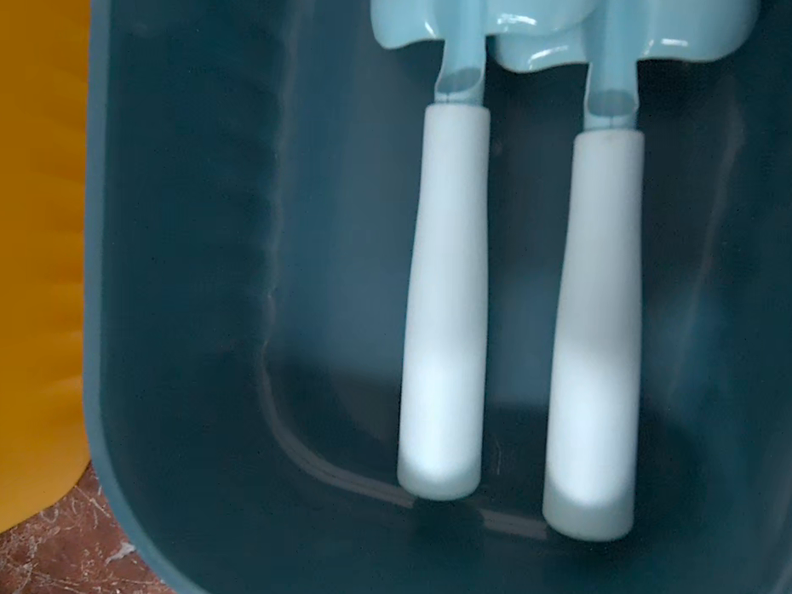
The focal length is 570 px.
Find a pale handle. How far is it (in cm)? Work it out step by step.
Location: (583, 499)
Opposite edges: (555, 331), (641, 336)
Span in the image = √((641 - 555)² + (336 - 331)²) = 86 px
Physical span ≈ 2.2 cm
Depth = focal length · physical span / span in the image = 570 · 2.2 / 86 = 14.6 cm
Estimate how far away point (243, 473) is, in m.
0.178
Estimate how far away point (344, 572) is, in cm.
16.1
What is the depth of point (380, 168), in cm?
18.3
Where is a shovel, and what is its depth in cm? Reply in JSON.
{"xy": [680, 6], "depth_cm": 13.6}
